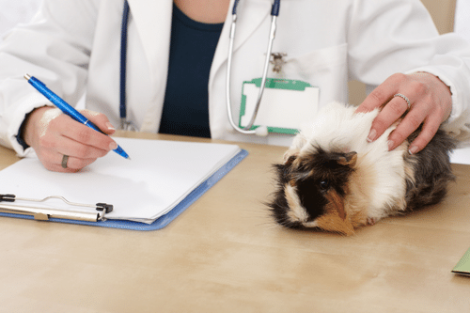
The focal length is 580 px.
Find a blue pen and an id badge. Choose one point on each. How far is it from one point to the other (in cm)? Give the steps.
Blue pen: pixel (67, 108), depth: about 56.7 cm
Id badge: pixel (279, 104), depth: about 72.6 cm
Gap in the image plane: about 22.1 cm
Depth gap = 72.6 - 56.7 = 15.9 cm
Straight-line distance = sqrt(gap in the image plane^2 + depth gap^2) = sqrt(22.1^2 + 15.9^2) = 27.2 cm
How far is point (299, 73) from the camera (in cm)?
75.4
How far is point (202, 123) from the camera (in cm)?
81.9
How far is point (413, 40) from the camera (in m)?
0.716
